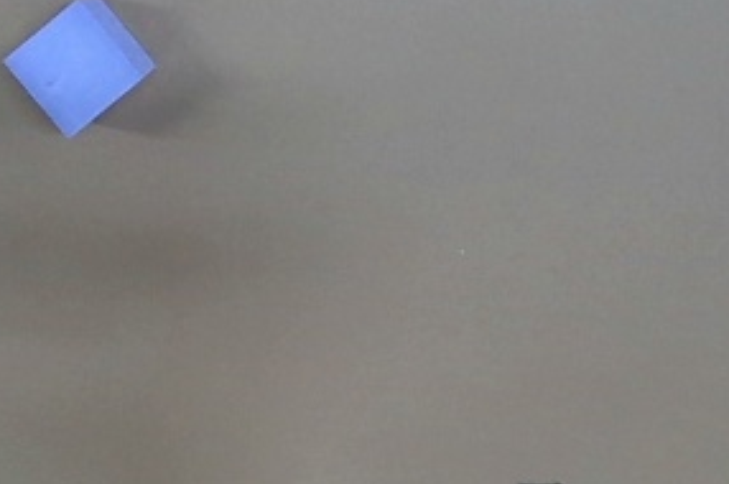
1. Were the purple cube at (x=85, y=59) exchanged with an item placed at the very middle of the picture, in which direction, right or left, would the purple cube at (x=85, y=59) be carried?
Right
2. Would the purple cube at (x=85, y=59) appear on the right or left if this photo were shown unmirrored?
Left
